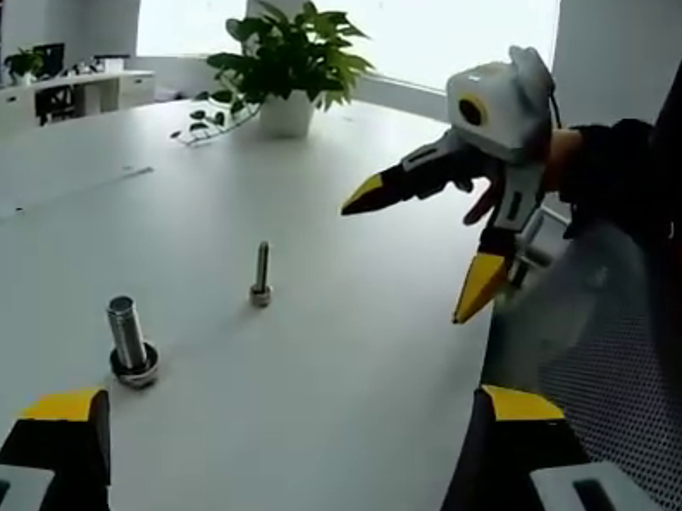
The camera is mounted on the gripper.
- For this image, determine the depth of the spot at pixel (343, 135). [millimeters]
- 1028 millimetres
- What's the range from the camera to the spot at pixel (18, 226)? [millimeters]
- 329 millimetres
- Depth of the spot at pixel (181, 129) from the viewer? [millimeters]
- 824 millimetres
